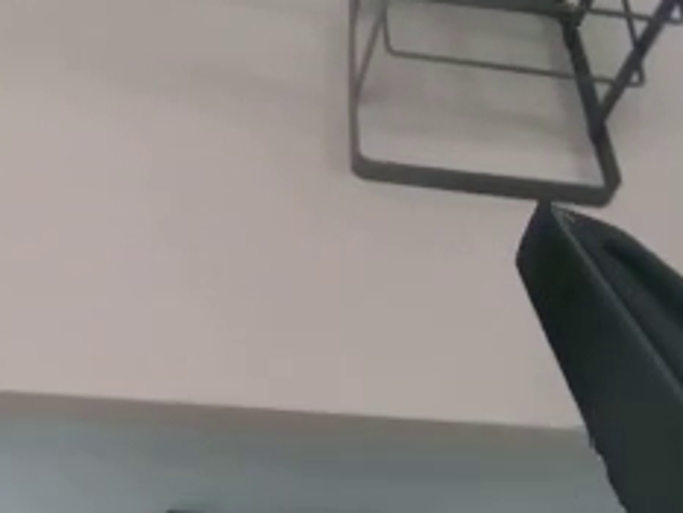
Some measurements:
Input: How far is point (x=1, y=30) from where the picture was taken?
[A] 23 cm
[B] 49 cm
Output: B
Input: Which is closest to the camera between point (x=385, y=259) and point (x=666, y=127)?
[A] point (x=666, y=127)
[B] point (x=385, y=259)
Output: B
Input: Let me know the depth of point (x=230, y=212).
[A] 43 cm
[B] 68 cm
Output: A
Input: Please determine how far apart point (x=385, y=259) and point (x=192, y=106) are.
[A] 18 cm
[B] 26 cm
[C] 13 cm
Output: C
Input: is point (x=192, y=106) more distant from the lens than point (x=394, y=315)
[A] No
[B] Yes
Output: B
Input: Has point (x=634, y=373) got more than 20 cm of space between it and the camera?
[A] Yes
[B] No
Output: B
